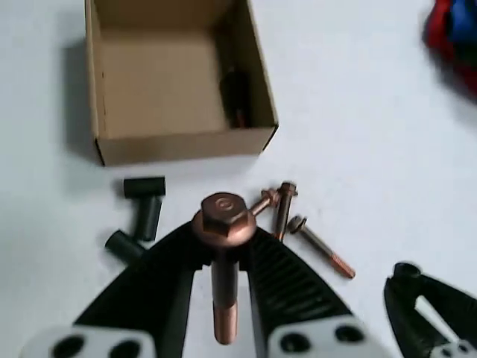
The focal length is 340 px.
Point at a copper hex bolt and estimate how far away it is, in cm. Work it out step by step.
Pixel: (287, 190)
Endpoints: (284, 234), (288, 182)
Apparent size = sqrt((288 - 284)**2 + (234 - 182)**2) = 52 px
Actual size ~ 4.9 cm
Depth = focal length * actual size / apparent size = 340 * 4.9 / 52 = 32.0 cm
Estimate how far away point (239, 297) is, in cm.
28.0
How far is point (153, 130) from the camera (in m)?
0.322
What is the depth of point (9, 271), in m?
0.255
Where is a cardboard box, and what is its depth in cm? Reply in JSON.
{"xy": [161, 55], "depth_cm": 35.6}
